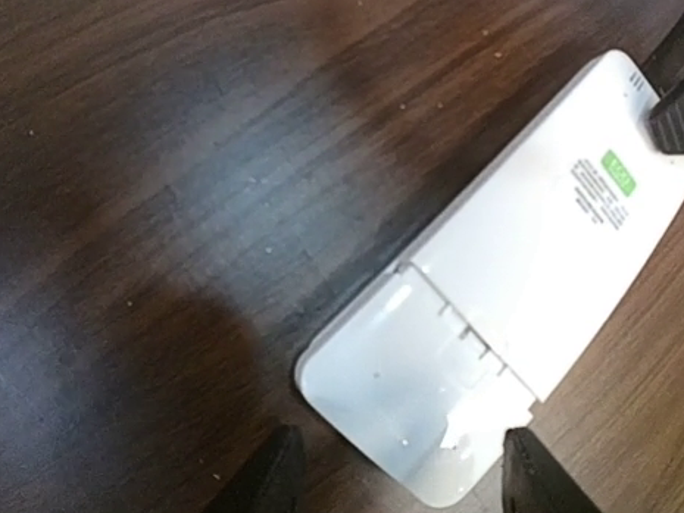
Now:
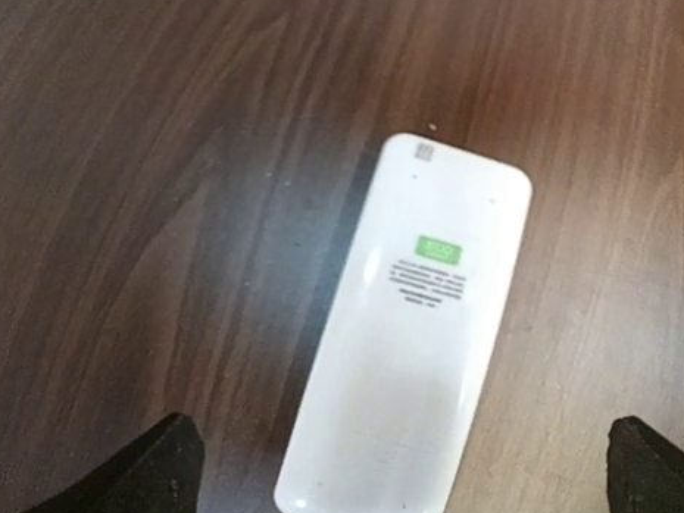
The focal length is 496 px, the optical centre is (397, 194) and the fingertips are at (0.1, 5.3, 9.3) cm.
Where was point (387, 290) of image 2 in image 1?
[565, 181]
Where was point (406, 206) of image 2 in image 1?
[609, 115]
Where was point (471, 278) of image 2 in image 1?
[631, 217]
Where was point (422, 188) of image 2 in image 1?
[626, 109]
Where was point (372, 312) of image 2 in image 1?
[543, 194]
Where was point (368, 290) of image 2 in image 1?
[550, 165]
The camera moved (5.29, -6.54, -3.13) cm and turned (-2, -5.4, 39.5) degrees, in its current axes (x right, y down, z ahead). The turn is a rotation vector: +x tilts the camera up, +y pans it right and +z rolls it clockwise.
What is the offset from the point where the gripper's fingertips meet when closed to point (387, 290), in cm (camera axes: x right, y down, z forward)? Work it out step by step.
In image 1: (565, 181)
Lens distortion: small
Without the rotation = (565, 181) rotated by (2, 5.4, -39.5) degrees = (561, 40)
Disparity in y = 40 - 290 = -250 px
Pixels from centre = 40 - 194 = -154 px
Depth = (focal length * move down - pixels from centre * move ahead) / disparity = (496 * (-6.54) - (-154) * (-3.13)) / (-250) = (-3243.84 - 482.02) / (-250) = -3725.86 / (-250) = 14.9 cm
Right of the camera = (x - centre x) * depth / focal length = (387 - 397) * 14.9 / 496 = -0.3 cm
Down from the camera = (y - centre y) * depth / focal length = (290 - 194) * 14.9 / 496 = 2.9 cm
From the fingertips = (right, down, depth) - fingertips = (-0.3, 2.9, 14.9) - (0.1, 5.3, 9.3) = (-0.4, -2.4, 5.6) cm
Between the fingers? no
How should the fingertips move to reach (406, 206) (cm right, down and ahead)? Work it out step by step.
In image 1: (609, 115)
Lens distortion: noticeable, but triangulation still works here
Without the rotation = (609, 115) rotated by (2, 5.4, -39.5) degrees = (554, -44)
Disparity in y = -44 - 206 = -250 px
Pixels from centre = -44 - 194 = -238 px
Depth = (focal length * move down - pixels from centre * move ahead) / disparity = (496 * (-6.54) - (-238) * (-3.13)) / (-250) = (-3243.84 - 744.94) / (-250) = -3988.78 / (-250) = 16.0 cm
Right of the camera = (x - centre x) * depth / focal length = (406 - 397) * 16.0 / 496 = 0.3 cm
Down from the camera = (y - centre y) * depth / focal length = (206 - 194) * 16.0 / 496 = 0.4 cm
From the fingertips = (right, down, depth) - fingertips = (0.3, 0.4, 16.0) - (0.1, 5.3, 9.3) = (0.2, -4.9, 6.7) cm
Between the fingers? no
